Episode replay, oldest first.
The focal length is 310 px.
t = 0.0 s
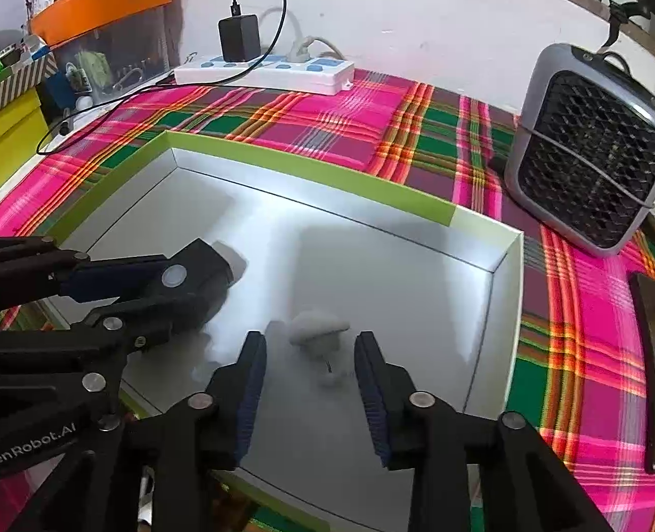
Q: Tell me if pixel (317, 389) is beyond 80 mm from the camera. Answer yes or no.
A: Yes
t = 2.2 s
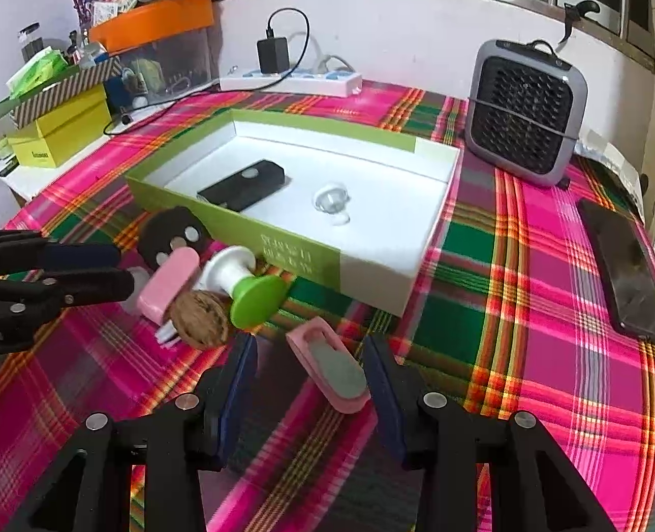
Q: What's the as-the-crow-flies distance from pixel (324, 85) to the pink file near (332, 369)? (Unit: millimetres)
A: 433 mm
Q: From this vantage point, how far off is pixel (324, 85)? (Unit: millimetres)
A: 419 mm
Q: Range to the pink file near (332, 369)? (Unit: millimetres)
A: 126 mm
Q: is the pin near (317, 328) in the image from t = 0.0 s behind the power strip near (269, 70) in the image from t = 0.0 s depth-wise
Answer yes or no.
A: No
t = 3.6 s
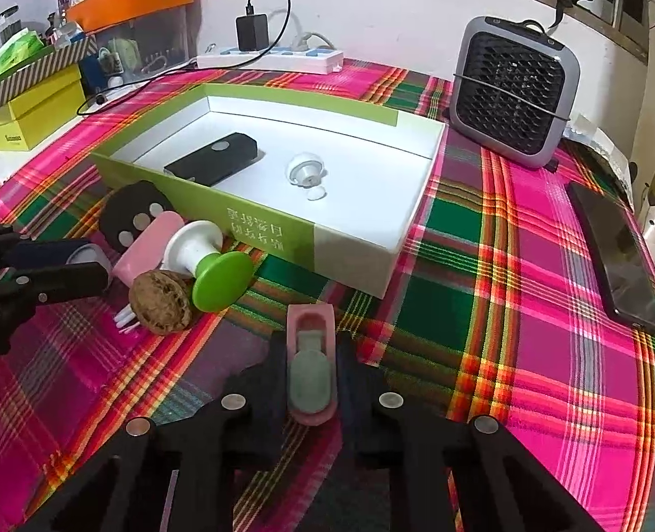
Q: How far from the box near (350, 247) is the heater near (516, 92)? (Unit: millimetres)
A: 229 mm
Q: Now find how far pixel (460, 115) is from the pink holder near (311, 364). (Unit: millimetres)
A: 277 mm
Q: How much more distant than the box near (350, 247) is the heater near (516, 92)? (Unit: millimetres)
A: 75 mm
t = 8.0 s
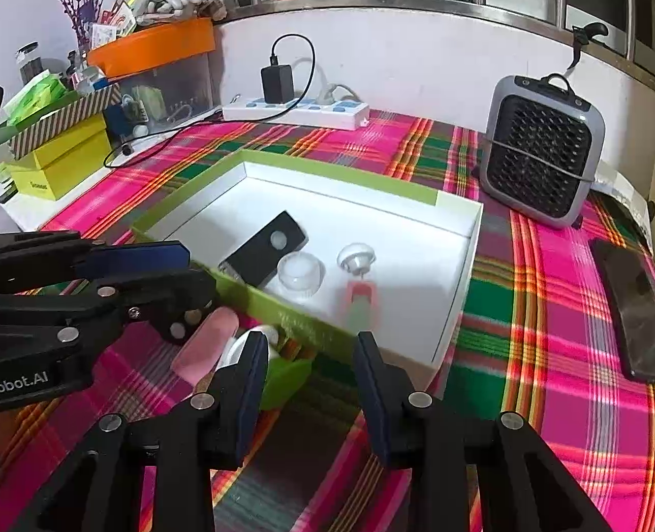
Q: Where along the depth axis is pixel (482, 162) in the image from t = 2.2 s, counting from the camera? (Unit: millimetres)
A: 287 mm
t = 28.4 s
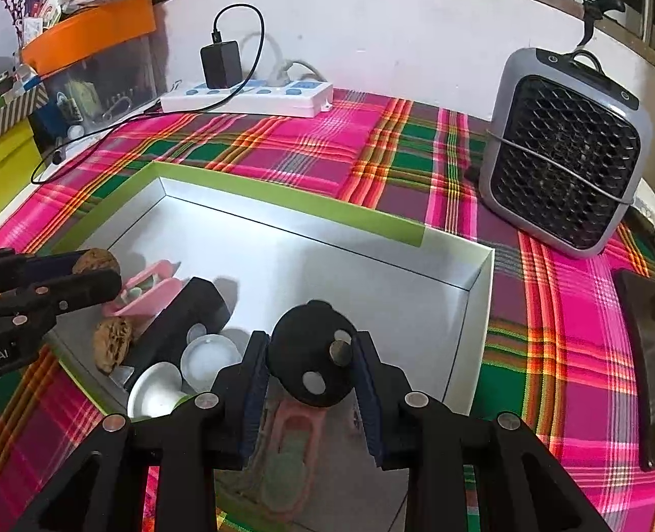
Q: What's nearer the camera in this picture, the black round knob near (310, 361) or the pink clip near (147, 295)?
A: The black round knob
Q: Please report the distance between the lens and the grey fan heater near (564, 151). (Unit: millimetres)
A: 146 mm
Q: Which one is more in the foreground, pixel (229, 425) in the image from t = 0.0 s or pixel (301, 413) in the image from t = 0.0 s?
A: Pixel (229, 425) in the image from t = 0.0 s
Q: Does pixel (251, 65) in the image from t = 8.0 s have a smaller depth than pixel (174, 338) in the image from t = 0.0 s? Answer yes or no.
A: No
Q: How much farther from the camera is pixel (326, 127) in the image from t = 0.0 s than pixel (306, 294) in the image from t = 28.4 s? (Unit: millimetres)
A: 97 mm
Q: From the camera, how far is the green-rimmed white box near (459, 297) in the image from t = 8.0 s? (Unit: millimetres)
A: 167 mm
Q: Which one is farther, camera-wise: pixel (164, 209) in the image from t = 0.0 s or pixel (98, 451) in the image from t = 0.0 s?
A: Pixel (164, 209) in the image from t = 0.0 s
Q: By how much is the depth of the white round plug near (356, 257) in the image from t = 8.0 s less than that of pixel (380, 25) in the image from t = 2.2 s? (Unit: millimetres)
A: 209 mm
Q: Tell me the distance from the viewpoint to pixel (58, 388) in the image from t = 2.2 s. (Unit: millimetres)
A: 128 mm
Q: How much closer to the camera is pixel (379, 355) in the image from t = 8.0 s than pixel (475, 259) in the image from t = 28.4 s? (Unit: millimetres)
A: 43 mm
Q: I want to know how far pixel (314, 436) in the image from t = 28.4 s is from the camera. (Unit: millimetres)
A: 102 mm
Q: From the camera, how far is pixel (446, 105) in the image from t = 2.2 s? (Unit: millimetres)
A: 415 mm
